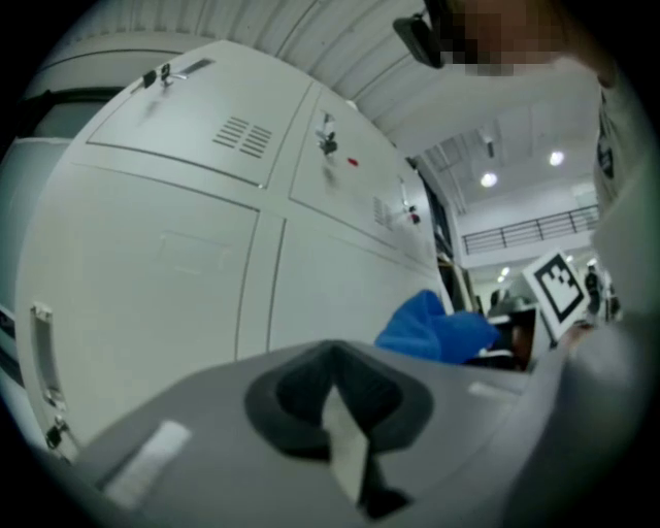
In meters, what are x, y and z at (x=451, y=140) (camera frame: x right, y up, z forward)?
(3.071, 3.167, 2.760)

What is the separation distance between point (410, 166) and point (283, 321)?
0.78m

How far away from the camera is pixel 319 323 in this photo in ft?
0.61

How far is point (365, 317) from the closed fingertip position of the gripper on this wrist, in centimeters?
14.2

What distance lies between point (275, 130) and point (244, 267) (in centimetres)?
21.5

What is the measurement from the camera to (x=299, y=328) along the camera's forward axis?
0.17 m

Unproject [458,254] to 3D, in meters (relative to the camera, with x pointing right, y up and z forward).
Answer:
(4.251, 0.329, 4.361)

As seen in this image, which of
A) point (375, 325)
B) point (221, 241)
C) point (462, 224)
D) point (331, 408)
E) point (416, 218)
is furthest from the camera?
point (462, 224)

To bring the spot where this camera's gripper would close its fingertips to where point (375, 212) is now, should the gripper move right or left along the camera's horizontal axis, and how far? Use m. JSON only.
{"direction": "right", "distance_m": 0.085}

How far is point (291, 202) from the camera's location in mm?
189

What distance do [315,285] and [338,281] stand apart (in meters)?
0.04

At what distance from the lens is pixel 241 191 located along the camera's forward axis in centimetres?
15.1

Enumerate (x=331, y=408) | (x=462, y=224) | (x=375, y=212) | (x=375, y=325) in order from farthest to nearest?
(x=462, y=224) → (x=375, y=212) → (x=375, y=325) → (x=331, y=408)

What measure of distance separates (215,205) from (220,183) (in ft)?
0.09

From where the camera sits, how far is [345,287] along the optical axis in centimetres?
22.3

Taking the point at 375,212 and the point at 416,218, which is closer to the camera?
the point at 375,212

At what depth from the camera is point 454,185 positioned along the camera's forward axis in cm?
373.5

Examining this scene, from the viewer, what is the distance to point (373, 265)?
0.27 metres

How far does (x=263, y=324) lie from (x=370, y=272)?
0.19 metres

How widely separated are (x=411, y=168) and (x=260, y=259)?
2.474 feet

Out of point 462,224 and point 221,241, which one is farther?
point 462,224

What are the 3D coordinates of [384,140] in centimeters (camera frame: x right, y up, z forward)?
(18.9, 44.2, 45.6)

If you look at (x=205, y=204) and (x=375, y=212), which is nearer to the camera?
(x=205, y=204)

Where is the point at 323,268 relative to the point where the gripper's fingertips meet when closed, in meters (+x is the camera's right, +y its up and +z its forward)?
(-0.018, 0.047, 0.093)

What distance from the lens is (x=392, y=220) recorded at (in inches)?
13.81

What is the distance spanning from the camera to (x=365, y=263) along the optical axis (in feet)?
0.85

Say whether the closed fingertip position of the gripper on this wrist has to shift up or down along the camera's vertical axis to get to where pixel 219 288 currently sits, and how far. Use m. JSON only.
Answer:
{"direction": "up", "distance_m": 0.031}
